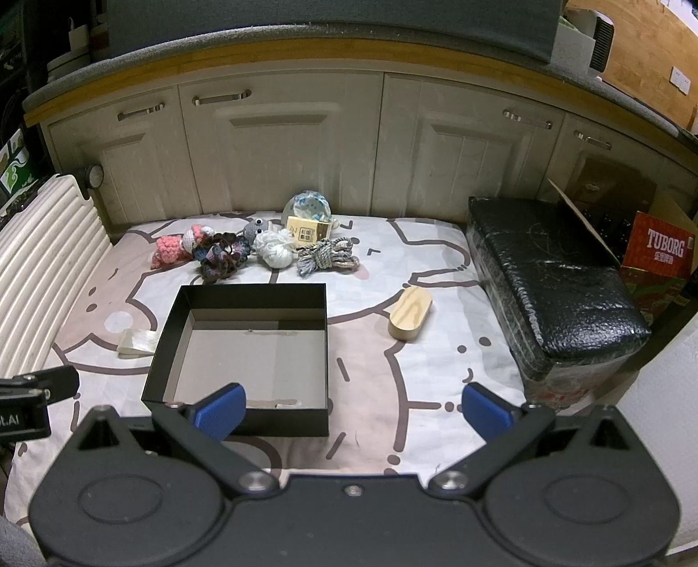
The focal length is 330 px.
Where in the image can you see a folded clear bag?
(135, 342)

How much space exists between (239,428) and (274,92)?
0.487 meters

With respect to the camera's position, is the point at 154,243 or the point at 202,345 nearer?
the point at 202,345

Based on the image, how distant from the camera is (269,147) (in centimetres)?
54.5

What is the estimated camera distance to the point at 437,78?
44.9 centimetres

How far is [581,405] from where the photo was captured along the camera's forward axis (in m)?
0.463

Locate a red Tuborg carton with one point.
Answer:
[663,252]

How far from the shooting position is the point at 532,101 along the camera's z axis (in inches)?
18.10

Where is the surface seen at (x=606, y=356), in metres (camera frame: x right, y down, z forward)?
(0.366, 0.097, 0.362)

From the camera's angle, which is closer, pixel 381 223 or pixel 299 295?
pixel 299 295

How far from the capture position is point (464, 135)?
20.66 inches

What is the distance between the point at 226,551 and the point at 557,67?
0.640 m

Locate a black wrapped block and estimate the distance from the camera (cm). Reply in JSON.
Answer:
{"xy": [556, 279], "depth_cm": 43.4}

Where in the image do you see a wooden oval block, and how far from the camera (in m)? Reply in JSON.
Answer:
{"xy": [410, 314], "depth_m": 0.448}

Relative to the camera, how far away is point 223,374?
0.382 metres

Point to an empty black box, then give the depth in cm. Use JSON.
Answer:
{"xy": [242, 290], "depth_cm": 41.3}

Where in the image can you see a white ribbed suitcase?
[32,261]

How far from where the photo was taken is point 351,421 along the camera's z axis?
1.140 feet

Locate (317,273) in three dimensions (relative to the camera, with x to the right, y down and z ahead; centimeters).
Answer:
(-5.0, -1.5, 52.9)

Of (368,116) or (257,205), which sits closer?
(368,116)

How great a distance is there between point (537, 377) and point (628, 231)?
18.89 inches

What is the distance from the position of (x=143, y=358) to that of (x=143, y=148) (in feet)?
1.315

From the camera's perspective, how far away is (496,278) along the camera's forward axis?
0.478m
